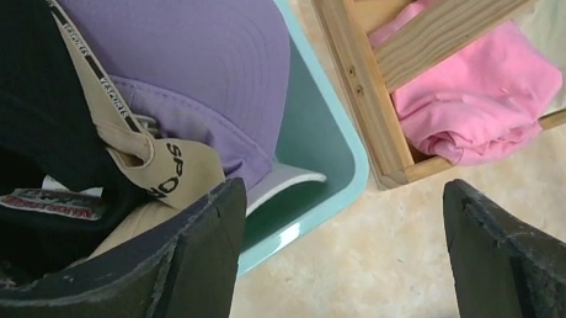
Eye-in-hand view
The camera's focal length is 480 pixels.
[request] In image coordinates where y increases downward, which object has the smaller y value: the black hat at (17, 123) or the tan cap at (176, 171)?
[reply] the black hat
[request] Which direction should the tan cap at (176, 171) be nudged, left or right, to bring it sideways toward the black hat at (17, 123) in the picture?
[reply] left
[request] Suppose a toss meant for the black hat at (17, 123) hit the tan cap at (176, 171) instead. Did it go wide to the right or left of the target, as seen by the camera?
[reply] right
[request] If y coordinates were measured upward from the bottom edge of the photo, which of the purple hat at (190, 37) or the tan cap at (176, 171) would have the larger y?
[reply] the purple hat
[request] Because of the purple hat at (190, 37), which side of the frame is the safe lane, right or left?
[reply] right
